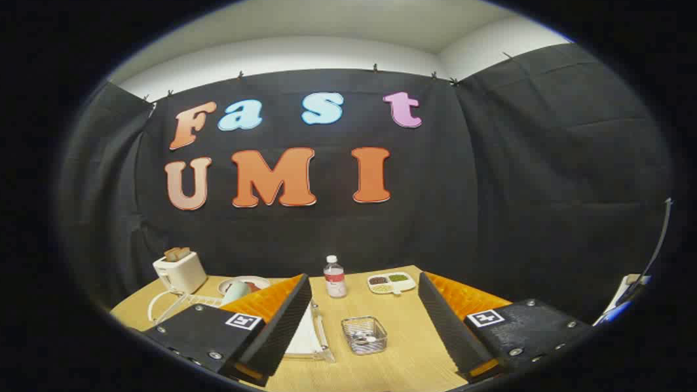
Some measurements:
The distance from the camera to the wooden table near [405, 359] is 30.2 centimetres.
Measured point to point, pixel [300, 142] and the white plate near [305, 341] are 78.0 centimetres apart.
Pixel [420, 268] appears at a camera distance of 89.1 centimetres.
In camera coordinates, the white plate near [305, 341] has a depth of 37.1 centimetres.
The scene depth at pixel [300, 142] is 83.3 centimetres.
